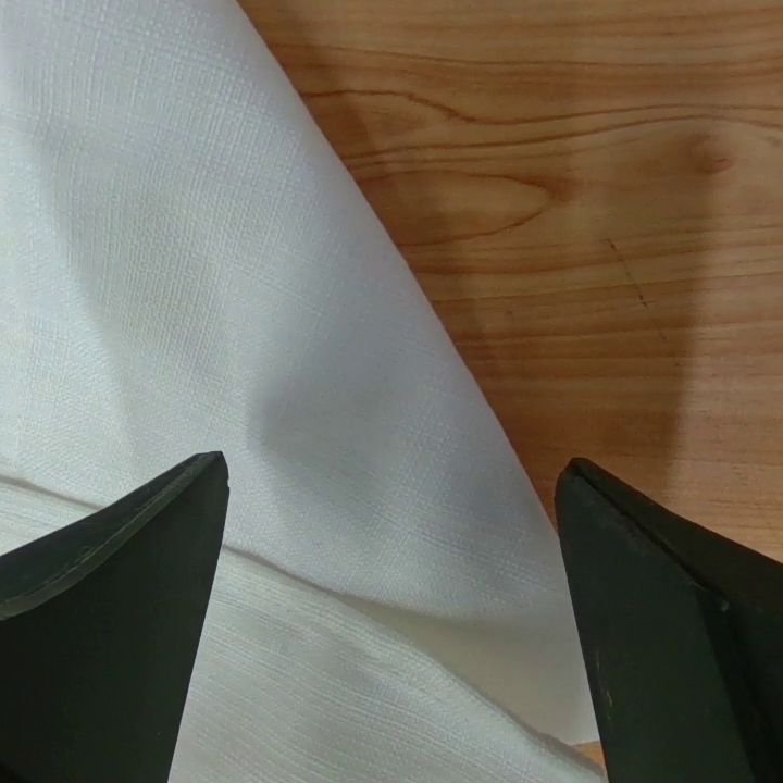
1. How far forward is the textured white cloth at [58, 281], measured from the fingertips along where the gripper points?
1.8 inches
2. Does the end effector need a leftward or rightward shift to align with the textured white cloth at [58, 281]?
left
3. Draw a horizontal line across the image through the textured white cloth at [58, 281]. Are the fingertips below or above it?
below
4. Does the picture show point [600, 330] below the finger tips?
no
